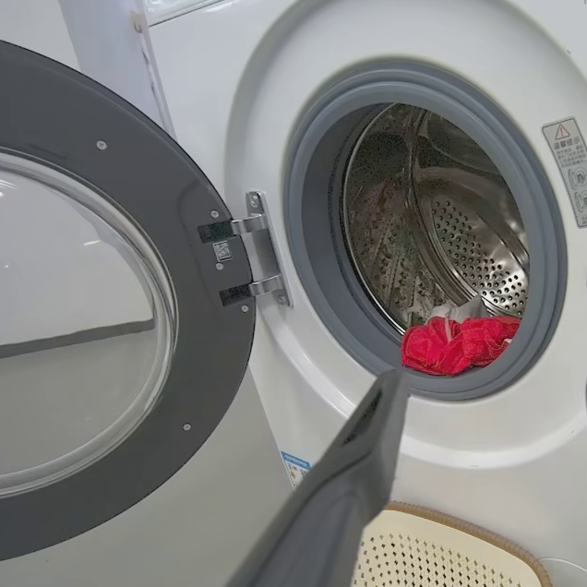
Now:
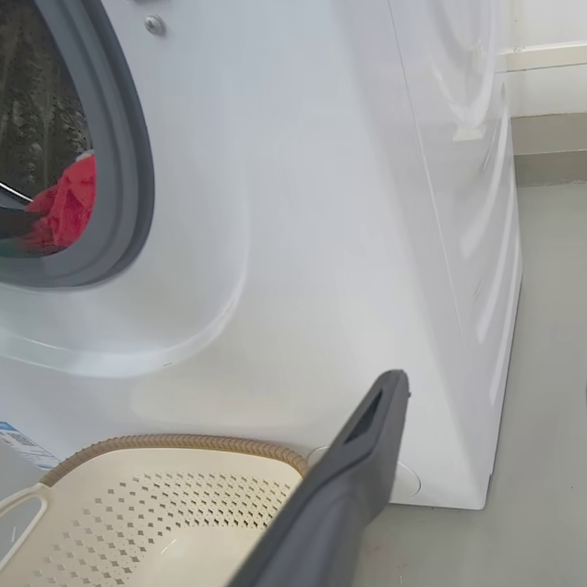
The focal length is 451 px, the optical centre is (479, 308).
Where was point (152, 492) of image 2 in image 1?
[396, 549]
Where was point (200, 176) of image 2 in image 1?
[574, 368]
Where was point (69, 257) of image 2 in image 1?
[448, 381]
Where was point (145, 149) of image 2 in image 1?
[547, 346]
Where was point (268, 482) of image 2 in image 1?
[494, 572]
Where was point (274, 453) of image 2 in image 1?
[518, 552]
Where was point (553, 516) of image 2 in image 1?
out of view
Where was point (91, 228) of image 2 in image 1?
[480, 373]
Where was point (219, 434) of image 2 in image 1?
[474, 522]
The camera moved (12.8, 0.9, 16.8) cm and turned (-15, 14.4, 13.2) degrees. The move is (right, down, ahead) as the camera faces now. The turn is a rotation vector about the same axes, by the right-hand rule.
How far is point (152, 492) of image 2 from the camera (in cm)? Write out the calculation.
In image 1: (396, 549)
Lens distortion: too large to triangulate
Estimated depth ≈ 43.1 cm
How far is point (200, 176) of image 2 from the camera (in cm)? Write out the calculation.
In image 1: (574, 368)
Lens distortion: small
Corrected for the turn = (574, 368) rotated by (15, -14.4, -13.2) degrees = (457, 240)
Parallax in x = 457 − 200 = 257 px
Pixels from centre = 457 − 479 = -22 px
Depth = (focal length × move right − pixels from centre × move ahead) / parallax = (451 × 12.8 − (-22) × 16.8) / 257 = (5772.8 − (-369.6)) / 257 = 6142.4 / 257 = 23.9 cm
